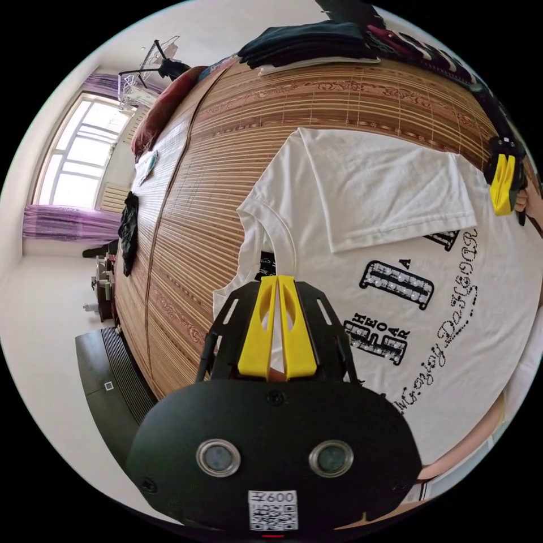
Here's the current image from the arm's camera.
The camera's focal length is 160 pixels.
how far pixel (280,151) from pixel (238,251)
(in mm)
225 mm
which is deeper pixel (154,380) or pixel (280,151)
Pixel (154,380)
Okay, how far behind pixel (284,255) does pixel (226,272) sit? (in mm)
71 mm
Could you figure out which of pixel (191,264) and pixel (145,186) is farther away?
Pixel (145,186)
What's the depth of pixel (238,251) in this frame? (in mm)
322 mm
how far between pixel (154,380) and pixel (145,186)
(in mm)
1169 mm
